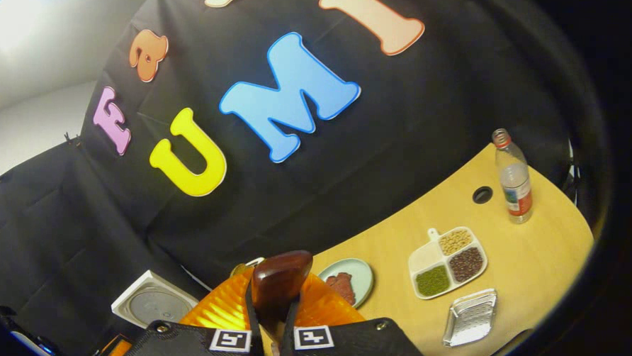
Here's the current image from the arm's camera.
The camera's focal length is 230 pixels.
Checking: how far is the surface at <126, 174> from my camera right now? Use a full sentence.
The surface at <126, 174> lies at roughly 29.6 inches from the camera.
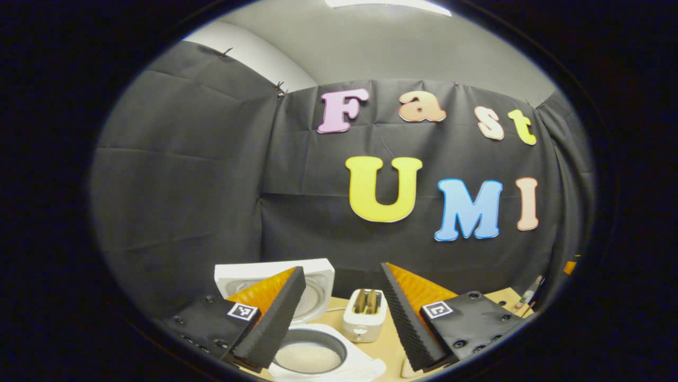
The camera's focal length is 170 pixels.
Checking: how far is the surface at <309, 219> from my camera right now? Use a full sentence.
The surface at <309, 219> lies at roughly 34.1 inches from the camera.
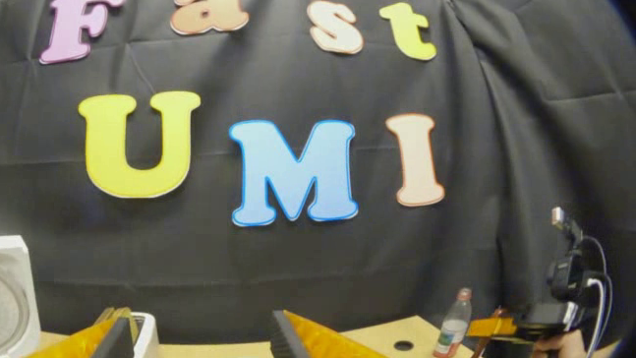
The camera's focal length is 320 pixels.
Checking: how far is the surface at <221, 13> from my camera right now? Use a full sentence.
The surface at <221, 13> lies at roughly 33.5 inches from the camera.
